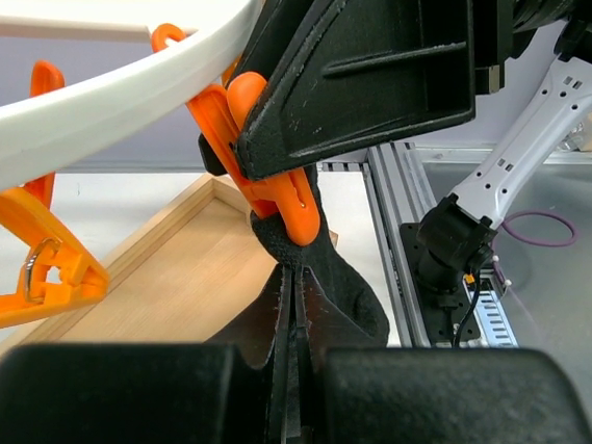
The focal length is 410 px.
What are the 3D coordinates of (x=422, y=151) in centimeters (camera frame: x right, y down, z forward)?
(24.7, -13.8, 78.7)

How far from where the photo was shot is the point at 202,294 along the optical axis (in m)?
0.554

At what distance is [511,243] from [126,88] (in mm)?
680

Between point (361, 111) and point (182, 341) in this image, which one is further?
point (182, 341)

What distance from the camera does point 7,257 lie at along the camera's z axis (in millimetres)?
586

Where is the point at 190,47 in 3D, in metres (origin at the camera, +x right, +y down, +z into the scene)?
(-0.028, -0.046, 0.108)

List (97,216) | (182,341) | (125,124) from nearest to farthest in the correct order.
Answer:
(125,124) → (182,341) → (97,216)

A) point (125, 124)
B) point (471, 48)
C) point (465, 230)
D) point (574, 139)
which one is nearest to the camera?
point (125, 124)

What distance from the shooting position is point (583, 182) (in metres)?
0.754

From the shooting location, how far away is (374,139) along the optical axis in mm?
126

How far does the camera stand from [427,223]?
0.496 m

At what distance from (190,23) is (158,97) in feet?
0.126

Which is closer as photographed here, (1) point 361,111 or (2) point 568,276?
(1) point 361,111

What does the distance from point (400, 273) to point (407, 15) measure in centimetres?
50.6

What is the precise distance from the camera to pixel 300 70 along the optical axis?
0.363 ft

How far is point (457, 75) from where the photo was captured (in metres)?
0.130

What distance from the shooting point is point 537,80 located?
0.711 meters

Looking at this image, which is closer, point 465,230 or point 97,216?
point 465,230

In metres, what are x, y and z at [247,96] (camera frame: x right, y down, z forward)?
(-0.013, -0.034, 0.111)

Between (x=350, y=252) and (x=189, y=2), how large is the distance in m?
0.516

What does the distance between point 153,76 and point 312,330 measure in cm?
7.1

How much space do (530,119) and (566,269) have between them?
308 mm

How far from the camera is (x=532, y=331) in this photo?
54.8cm
